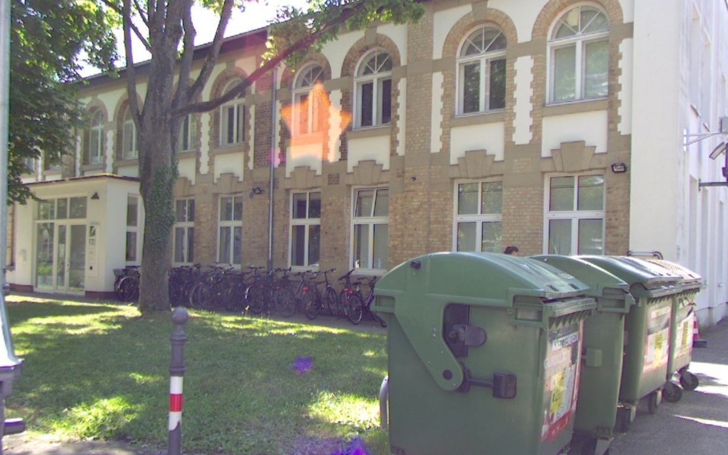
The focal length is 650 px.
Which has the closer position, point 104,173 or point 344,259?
point 344,259

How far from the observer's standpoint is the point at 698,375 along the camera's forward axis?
8.57 m

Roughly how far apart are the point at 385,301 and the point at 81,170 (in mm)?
22545

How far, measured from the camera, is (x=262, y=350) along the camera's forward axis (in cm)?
828

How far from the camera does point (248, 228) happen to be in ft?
61.8

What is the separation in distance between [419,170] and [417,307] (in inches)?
481

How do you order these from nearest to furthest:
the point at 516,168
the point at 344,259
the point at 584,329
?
1. the point at 584,329
2. the point at 516,168
3. the point at 344,259

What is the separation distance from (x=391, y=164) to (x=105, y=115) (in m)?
12.2

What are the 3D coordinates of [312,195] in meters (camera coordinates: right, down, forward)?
(-1.49, -0.87, 18.45)

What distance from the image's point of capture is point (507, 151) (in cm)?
1478

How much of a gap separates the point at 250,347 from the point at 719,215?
13740 mm

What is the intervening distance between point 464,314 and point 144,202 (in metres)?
10.5

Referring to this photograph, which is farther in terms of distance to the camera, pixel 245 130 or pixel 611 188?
pixel 245 130

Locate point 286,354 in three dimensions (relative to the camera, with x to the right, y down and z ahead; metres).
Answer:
(-0.96, 1.50, 7.83)

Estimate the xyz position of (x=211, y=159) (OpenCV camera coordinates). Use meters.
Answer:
(-4.73, -2.03, 19.78)

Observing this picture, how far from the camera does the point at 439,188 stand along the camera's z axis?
1563cm

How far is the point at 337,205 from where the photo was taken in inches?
676

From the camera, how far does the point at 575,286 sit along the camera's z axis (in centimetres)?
409

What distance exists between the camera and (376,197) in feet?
56.8

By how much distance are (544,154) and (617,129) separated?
1430 millimetres

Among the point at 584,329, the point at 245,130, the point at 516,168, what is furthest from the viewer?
the point at 245,130

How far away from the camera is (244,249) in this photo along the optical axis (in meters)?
18.9

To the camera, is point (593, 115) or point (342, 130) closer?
point (593, 115)
